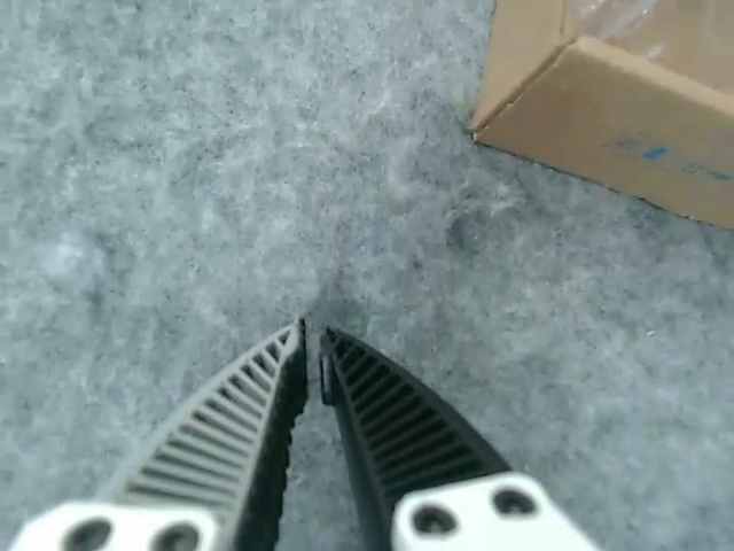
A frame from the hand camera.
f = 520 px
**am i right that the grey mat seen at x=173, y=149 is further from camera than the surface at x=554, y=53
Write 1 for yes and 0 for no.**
1

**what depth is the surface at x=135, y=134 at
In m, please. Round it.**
Roughly 0.14 metres from the viewpoint.

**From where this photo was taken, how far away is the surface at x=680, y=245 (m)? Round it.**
The surface at x=680, y=245 sits about 0.17 metres away.

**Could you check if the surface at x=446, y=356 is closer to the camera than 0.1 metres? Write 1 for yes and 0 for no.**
0

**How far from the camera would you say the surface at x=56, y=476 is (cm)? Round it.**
13 centimetres or so.

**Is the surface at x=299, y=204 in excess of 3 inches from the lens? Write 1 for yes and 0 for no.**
1

